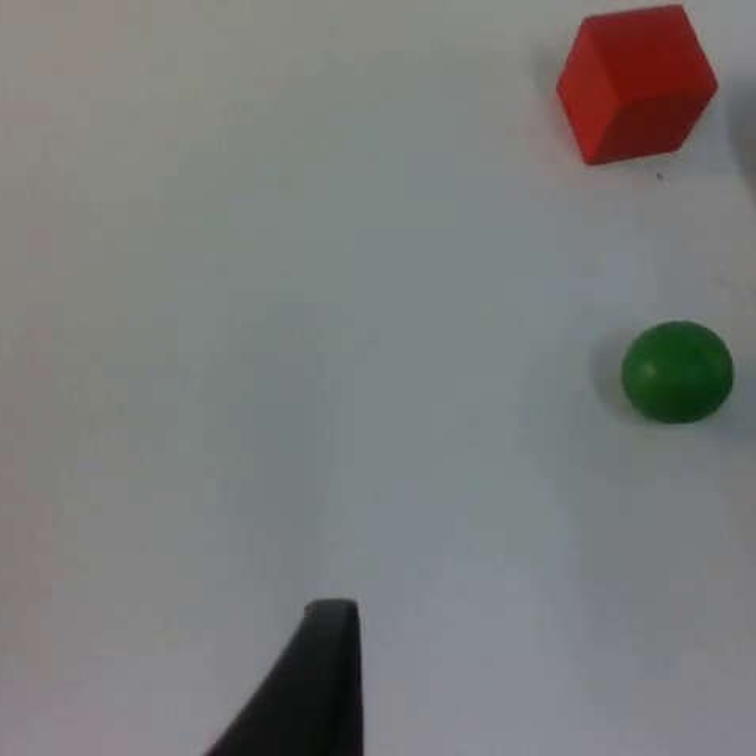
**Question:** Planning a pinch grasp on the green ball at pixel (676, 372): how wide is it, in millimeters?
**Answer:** 44

